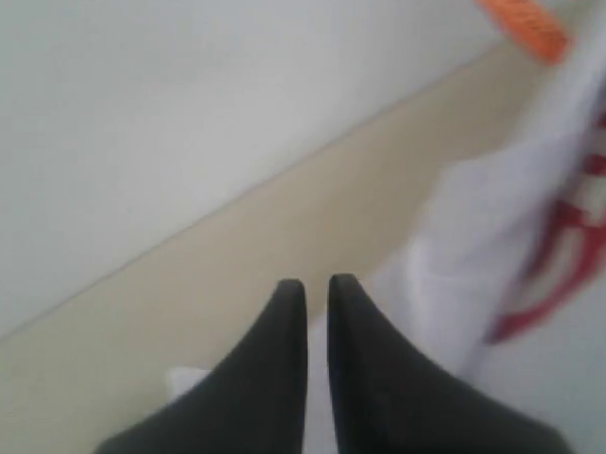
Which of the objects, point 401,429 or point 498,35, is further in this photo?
point 498,35

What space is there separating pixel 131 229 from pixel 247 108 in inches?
6.97

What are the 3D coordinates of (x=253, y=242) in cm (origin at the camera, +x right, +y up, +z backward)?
(-4.0, -1.2, -40.9)

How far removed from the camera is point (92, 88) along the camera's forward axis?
12.69 inches

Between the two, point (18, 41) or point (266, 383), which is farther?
point (18, 41)

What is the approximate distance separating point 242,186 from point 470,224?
0.204 m

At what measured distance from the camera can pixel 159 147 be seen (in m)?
0.374

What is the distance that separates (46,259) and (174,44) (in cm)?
27.7

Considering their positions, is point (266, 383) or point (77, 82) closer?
point (266, 383)

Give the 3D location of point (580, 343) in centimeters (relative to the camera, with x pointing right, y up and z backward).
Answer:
(12.9, -5.4, -23.8)

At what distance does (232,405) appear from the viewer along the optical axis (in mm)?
68

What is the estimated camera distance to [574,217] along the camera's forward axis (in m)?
0.265

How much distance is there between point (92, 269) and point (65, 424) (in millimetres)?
140

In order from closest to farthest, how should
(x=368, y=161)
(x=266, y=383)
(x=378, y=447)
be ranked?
1. (x=378, y=447)
2. (x=266, y=383)
3. (x=368, y=161)

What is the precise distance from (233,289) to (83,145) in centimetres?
15.2

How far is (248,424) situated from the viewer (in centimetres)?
6.2

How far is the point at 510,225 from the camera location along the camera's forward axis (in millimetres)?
282

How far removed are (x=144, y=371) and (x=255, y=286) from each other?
117mm

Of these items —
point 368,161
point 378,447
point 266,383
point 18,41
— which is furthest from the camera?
point 368,161

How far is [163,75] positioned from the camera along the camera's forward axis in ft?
1.047

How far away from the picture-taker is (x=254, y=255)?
400 mm

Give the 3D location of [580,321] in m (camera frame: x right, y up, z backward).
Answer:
(0.131, -0.044, -0.242)

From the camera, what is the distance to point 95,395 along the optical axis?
0.430m
